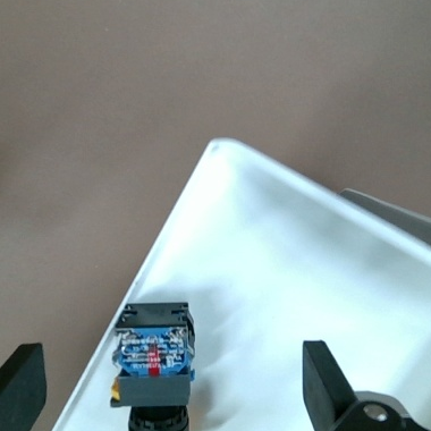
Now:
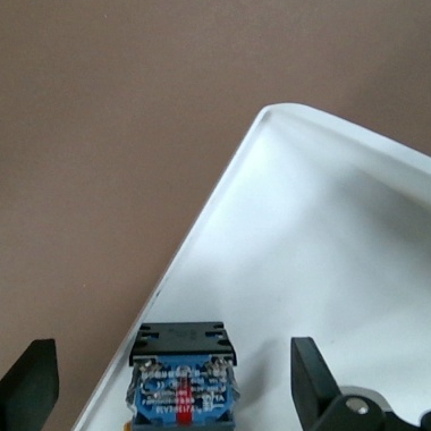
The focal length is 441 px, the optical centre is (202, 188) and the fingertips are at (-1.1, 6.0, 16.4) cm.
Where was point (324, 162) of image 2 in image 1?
[264, 185]
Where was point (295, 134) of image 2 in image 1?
[239, 162]
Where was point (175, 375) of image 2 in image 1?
[146, 341]
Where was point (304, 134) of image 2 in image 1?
[246, 163]
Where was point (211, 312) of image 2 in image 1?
[179, 295]
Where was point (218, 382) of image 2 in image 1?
[177, 347]
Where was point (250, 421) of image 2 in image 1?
[210, 376]
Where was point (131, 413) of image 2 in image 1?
[116, 368]
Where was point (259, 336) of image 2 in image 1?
[217, 312]
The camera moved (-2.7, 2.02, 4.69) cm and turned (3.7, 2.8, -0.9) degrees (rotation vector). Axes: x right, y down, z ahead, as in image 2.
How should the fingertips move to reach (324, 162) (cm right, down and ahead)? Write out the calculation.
In image 1: (264, 185)
Lens distortion: small
Corrected for the turn = (264, 185) rotated by (-3.7, -2.8, 0.9) degrees = (242, 214)
Disparity in x = 242 − 324 = -82 px
Pixels from centre = 242 − 202 = 40 px
Depth = (focal length × move right − pixels from centre × move ahead) ÷ disparity = (441 × (-2.7) − 40 × 4.69) ÷ (-82) = (-1190.7 − 187.6) ÷ (-82) = -1378.3 ÷ (-82) = 16.8 cm
Right of the camera = (x − centre x) × depth ÷ focal length = (324 − 202) × 16.8 ÷ 441 = 4.6 cm
Down from the camera = (y − centre y) × depth ÷ focal length = (162 − 188) × 16.8 ÷ 441 = -1.0 cm
Offset = (right, down, depth) − fingertips = (4.6, -1.0, 16.8) − (-1.1, 6.0, 16.4) = (5.7, -7.0, 0.4) cm
Would the fingertips close on that exact spot? no
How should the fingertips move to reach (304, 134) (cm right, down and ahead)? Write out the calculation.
In image 1: (246, 163)
Lens distortion: small
Corrected for the turn = (246, 163) rotated by (-3.7, -2.8, 0.9) degrees = (224, 192)
Disparity in x = 224 − 304 = -80 px
Pixels from centre = 224 − 202 = 22 px
Depth = (focal length × move right − pixels from centre × move ahead) ÷ disparity = (441 × (-2.7) − 22 × 4.69) ÷ (-80) = (-1190.7 − 103.18) ÷ (-80) = -1293.88 ÷ (-80) = 16.2 cm
Right of the camera = (x − centre x) × depth ÷ focal length = (304 − 202) × 16.2 ÷ 441 = 3.7 cm
Down from the camera = (y − centre y) × depth ÷ focal length = (134 − 188) × 16.2 ÷ 441 = -2.0 cm
Offset = (right, down, depth) − fingertips = (3.7, -2.0, 16.2) − (-1.1, 6.0, 16.4) = (4.8, -8.0, -0.2) cm
Would the fingertips close on that exact spot? no
